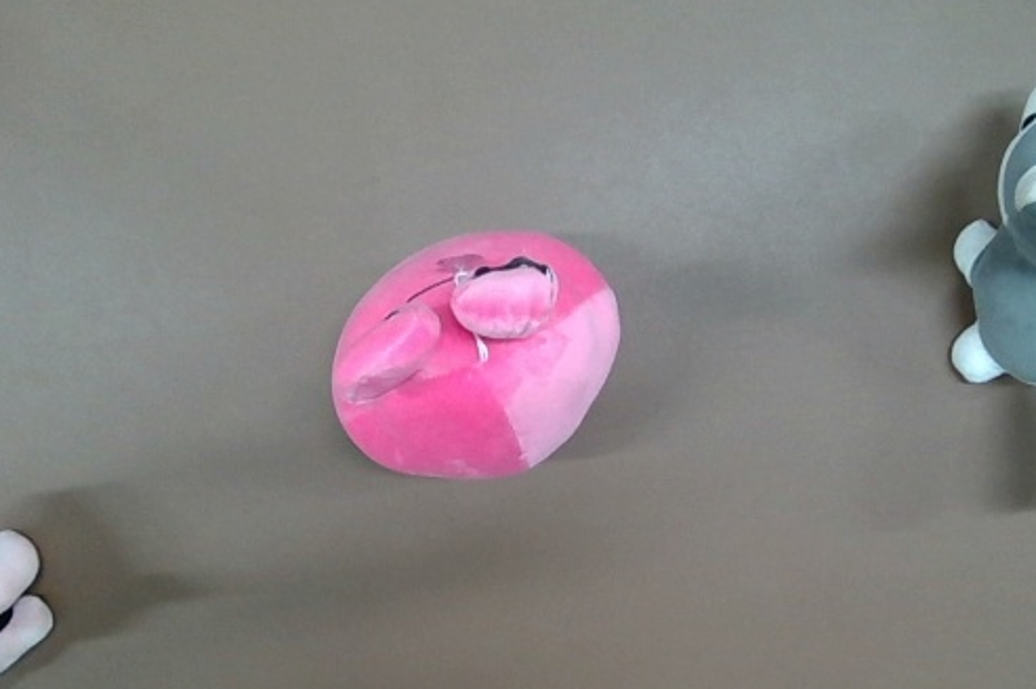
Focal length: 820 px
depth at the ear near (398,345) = 15.5 inches.
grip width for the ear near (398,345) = 1.1 inches.
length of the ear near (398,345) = 2.5 inches.
